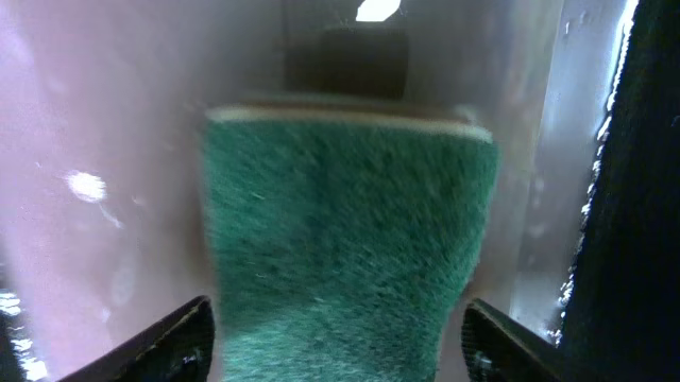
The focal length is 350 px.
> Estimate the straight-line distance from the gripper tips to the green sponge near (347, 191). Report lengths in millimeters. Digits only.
42
